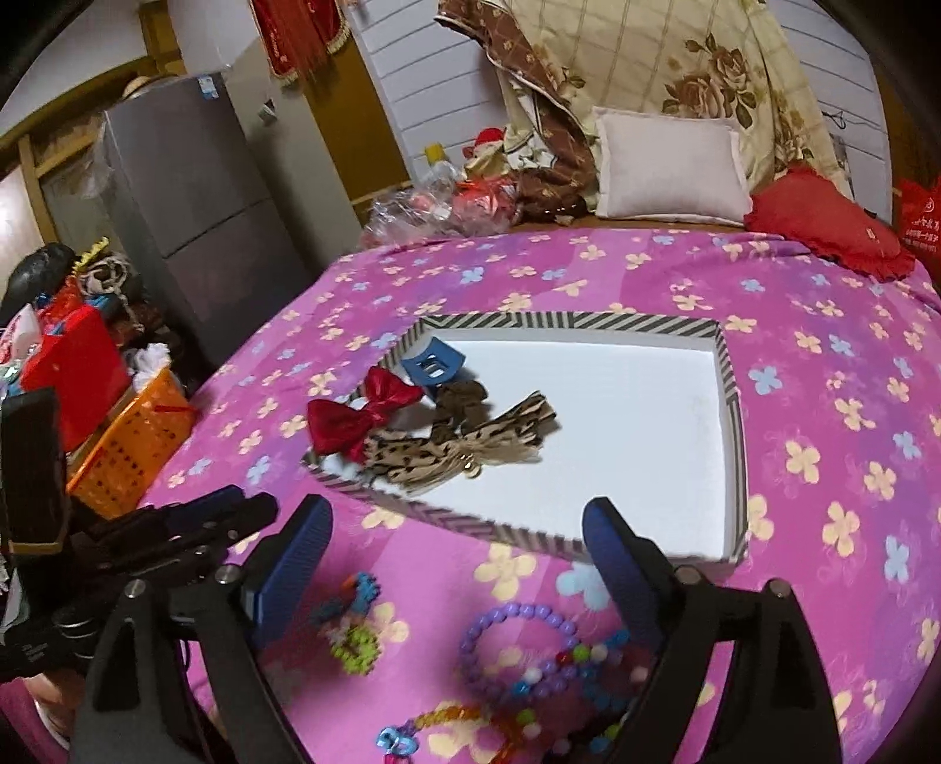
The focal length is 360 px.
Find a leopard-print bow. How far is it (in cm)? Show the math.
Pixel: (410, 462)
Endpoints: (368, 468), (539, 426)
Size in pixels = sqrt((539 - 368)^2 + (468 - 426)^2) = 176 px
True size ≈ 13.4 cm
Distance from the camera = focal length * true size / size in pixels = 360 * 13.4 / 176 = 27.4 cm
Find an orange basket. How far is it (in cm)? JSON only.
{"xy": [154, 425], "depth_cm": 43.8}
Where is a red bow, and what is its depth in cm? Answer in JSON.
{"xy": [338, 428], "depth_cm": 27.3}
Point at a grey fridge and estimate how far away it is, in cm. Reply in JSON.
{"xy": [187, 200], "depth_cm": 87.3}
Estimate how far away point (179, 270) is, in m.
0.919
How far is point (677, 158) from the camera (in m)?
0.593
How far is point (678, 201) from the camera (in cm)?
61.3
